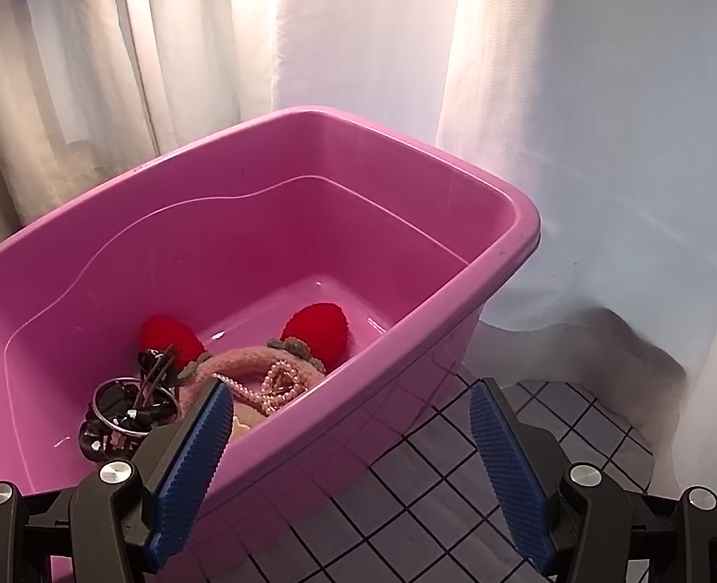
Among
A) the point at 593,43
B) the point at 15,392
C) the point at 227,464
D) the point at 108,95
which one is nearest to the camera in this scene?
the point at 227,464

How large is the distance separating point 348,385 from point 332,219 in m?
0.265

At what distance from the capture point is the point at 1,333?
24.6 centimetres

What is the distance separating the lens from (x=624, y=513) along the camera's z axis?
0.060m

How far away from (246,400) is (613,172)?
31.6 centimetres

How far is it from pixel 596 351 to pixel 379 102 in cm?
30.4

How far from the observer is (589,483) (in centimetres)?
6.9

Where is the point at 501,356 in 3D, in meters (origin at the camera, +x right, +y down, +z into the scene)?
(0.122, 0.055, 0.355)

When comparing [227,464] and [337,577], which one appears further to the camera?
[337,577]

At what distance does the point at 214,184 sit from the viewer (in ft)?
1.115

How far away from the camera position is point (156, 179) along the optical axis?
11.92 inches

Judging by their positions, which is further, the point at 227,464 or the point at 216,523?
the point at 216,523

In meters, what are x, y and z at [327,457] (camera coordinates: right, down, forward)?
(-0.017, 0.093, 0.230)

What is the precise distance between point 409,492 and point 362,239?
0.220m

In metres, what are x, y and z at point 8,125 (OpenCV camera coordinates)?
(-0.452, -0.215, 0.392)

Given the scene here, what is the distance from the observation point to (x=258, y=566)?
0.867 feet

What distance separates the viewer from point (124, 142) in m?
0.522

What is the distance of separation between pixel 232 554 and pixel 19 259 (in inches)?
10.25

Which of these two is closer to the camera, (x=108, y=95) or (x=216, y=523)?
(x=216, y=523)

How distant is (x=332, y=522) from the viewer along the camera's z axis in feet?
0.956

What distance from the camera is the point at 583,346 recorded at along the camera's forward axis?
1.128 feet

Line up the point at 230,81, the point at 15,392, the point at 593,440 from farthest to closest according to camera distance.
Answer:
the point at 230,81
the point at 593,440
the point at 15,392

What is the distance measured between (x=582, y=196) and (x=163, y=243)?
1.043ft
